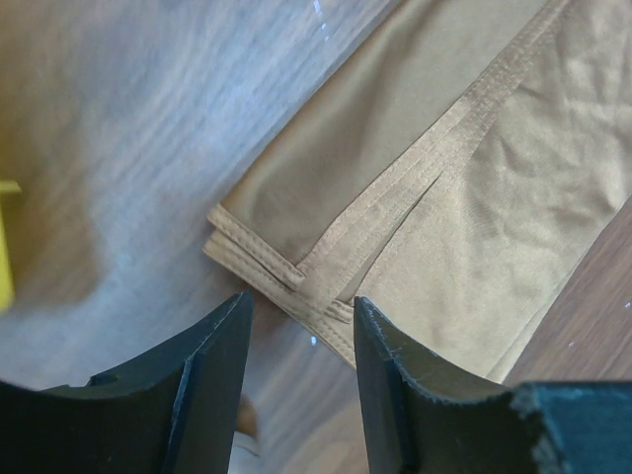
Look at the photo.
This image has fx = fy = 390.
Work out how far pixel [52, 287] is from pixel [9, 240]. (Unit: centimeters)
Looks like 2.5 cm.
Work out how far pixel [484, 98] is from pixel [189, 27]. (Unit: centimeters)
Looks like 14.6 cm.
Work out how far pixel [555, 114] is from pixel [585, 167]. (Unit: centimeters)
Looks like 3.8 cm.
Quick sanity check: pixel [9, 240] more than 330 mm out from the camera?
no
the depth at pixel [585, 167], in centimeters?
Estimated at 22.4 cm.
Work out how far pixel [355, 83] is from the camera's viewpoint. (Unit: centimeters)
About 18.1 cm.
